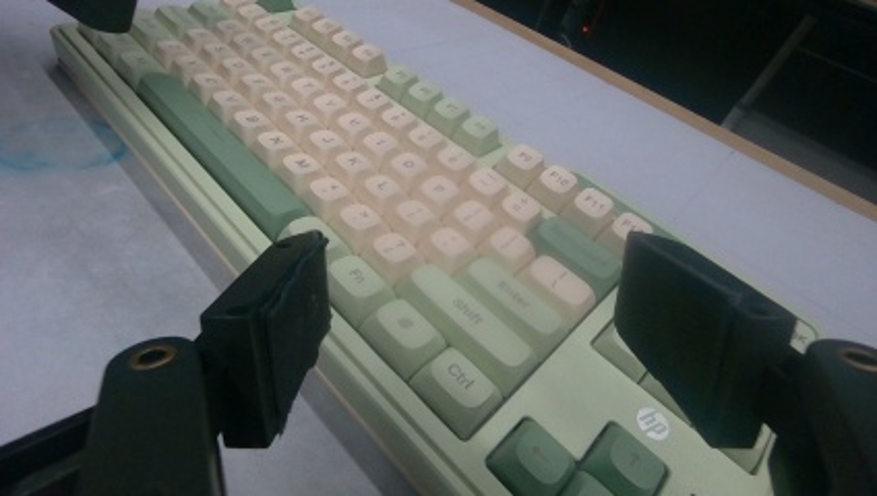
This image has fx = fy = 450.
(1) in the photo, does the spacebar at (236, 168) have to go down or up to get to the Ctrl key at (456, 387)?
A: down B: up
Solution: A
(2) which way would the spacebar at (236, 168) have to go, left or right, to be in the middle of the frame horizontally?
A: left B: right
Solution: B
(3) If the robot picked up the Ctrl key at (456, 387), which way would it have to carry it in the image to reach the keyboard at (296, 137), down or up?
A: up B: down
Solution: A
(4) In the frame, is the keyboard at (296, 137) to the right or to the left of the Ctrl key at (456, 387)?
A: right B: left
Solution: B
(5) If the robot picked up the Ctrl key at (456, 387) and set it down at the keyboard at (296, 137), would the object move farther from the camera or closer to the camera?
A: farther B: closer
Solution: A
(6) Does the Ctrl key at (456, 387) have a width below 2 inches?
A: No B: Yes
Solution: B
